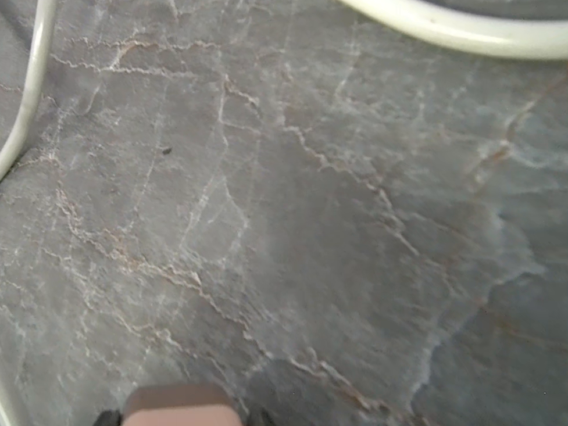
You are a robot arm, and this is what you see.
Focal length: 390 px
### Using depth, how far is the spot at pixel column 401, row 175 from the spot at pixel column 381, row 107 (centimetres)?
Approx. 1.8 centimetres.

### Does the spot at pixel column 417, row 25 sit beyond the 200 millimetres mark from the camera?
Nope.

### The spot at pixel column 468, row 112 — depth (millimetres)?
Approx. 106 millimetres.

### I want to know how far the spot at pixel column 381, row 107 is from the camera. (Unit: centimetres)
Approx. 11.2 centimetres.

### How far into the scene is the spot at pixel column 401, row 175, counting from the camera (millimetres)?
Approx. 108 millimetres.

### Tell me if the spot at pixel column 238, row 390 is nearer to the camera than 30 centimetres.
Yep.

